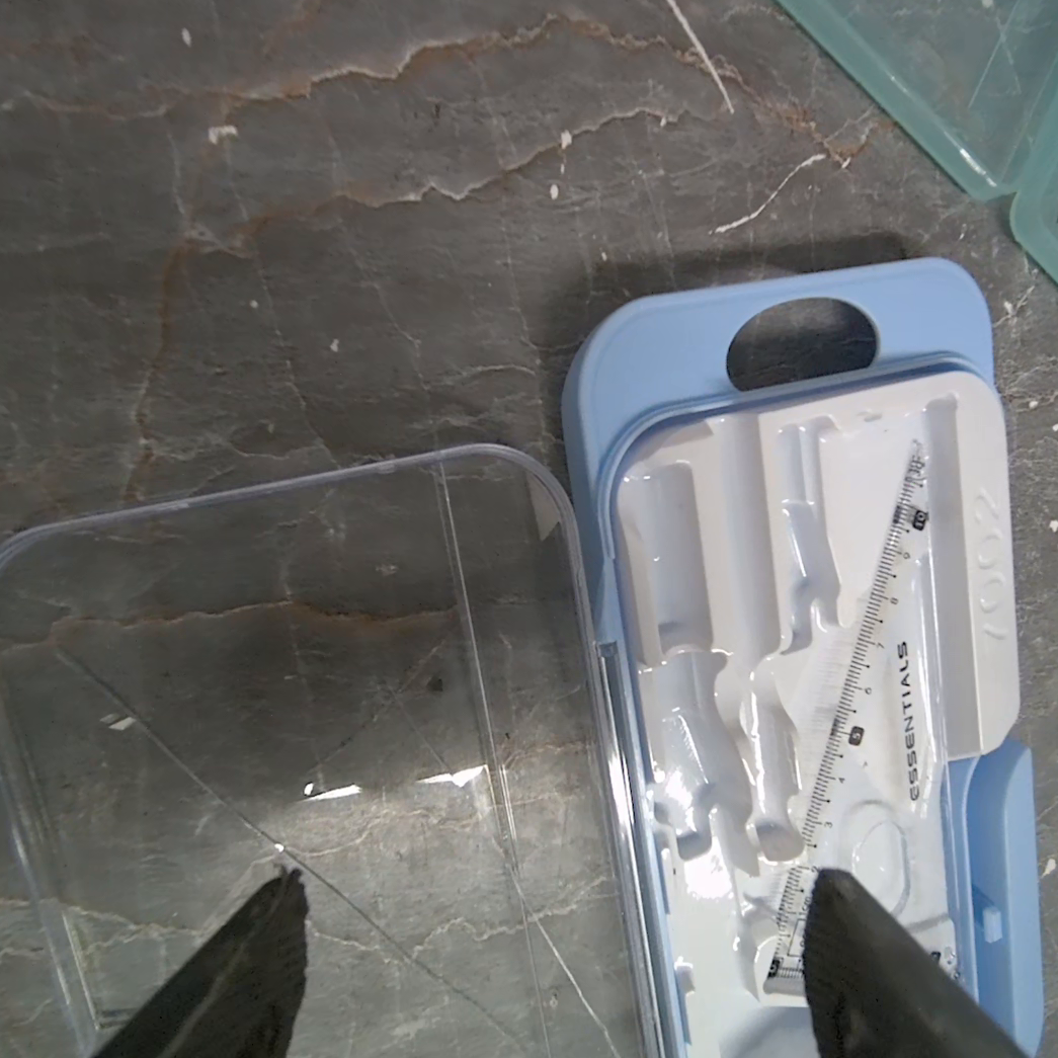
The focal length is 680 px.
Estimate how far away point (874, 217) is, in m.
0.16
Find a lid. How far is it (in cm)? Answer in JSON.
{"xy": [278, 671], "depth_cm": 12.8}
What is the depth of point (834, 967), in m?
0.09
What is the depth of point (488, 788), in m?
0.14
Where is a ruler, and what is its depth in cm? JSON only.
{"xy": [906, 519], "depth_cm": 14.3}
